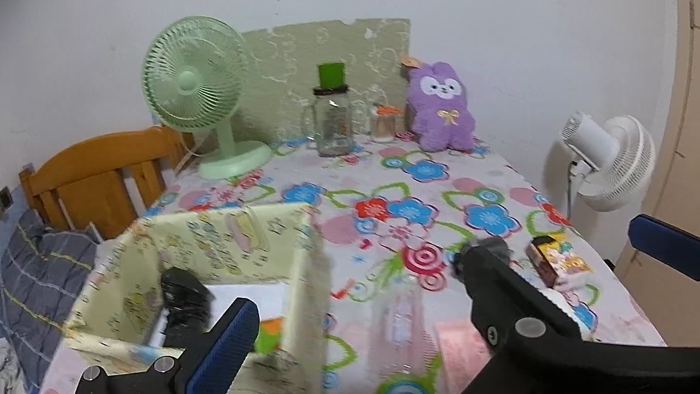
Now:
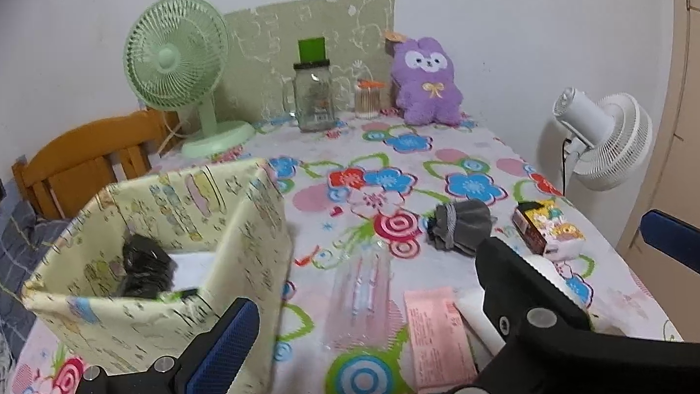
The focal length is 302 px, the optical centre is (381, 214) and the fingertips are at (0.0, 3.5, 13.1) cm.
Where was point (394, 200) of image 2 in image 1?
[418, 232]
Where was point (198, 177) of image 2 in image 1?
[240, 217]
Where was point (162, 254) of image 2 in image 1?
[200, 286]
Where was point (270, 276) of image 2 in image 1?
[320, 314]
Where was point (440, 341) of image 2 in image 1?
[470, 367]
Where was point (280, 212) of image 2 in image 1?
[322, 252]
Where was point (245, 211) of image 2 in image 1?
[303, 261]
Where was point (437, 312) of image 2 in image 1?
[466, 341]
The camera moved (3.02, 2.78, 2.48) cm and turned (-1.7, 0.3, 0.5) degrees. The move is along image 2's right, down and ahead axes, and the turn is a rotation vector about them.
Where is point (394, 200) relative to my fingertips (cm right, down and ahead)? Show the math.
In image 1: (418, 232)
Lens distortion: small
Without the rotation = (418, 232) rotated by (1.7, -0.3, -0.5) degrees = (416, 223)
Disparity in y = 223 - 200 = 23 px
Pixels from centre = 223 - 214 = 9 px
Depth = (focal length * move down - pixels from centre * move ahead) / disparity = (302 * 2.78 - 9 * 2.48) / 23 = (839.56 - 22.32) / 23 = 817.24 / 23 = 35.5 cm
Right of the camera = (x - centre x) * depth / focal length = (394 - 381) * 35.5 / 302 = 1.5 cm
Down from the camera = (y - centre y) * depth / focal length = (200 - 214) * 35.5 / 302 = -1.6 cm
Offset = (right, down, depth) - fingertips = (1.5, -1.6, 35.5) - (0.0, 3.5, 13.1) = (1.5, -5.1, 22.4) cm
Between the fingers? no
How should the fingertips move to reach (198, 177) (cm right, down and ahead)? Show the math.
In image 1: (240, 217)
Lens distortion: too large to triangulate
Depth by eye: about 22.3 cm
Right of the camera: about -15.7 cm
Down from the camera: about -3.2 cm
Offset = (right, down, depth) - fingertips = (-15.7, -3.2, 22.3) - (0.0, 3.5, 13.1) = (-15.7, -6.7, 9.2) cm
Between the fingers? no
